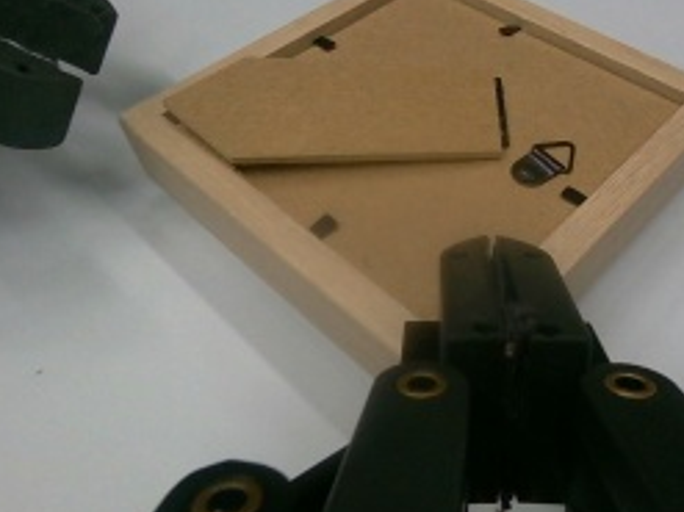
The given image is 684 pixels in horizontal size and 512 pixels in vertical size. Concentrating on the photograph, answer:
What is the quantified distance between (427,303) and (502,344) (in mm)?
49

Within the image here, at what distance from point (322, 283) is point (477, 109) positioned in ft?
0.221

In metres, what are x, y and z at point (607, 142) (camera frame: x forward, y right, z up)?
(0.149, 0.069, 0.030)

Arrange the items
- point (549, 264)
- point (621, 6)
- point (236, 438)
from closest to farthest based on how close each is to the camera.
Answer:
point (549, 264), point (236, 438), point (621, 6)

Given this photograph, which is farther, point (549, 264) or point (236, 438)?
point (236, 438)

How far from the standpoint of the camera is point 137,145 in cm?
17.5

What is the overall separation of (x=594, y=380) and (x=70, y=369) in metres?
0.136

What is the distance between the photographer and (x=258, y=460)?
13.8 centimetres

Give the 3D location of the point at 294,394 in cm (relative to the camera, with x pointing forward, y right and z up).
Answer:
(14.8, -1.1, -3.3)

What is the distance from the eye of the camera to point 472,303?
76 mm

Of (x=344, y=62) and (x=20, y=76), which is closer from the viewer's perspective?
(x=20, y=76)

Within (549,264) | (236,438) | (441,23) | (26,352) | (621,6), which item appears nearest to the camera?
(549,264)

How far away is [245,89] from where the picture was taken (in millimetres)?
170

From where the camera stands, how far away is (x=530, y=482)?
71 millimetres

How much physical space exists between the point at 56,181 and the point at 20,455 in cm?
9.1

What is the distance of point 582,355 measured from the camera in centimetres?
6.7

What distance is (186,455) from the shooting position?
0.142 meters

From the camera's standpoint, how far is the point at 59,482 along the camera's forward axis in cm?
14.3

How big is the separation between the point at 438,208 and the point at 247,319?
0.059 m

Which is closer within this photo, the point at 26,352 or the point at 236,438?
the point at 236,438

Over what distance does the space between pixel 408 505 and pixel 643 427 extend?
2.5 centimetres

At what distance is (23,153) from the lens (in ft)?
0.710

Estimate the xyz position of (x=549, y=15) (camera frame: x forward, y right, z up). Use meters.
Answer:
(0.182, 0.065, 0.076)
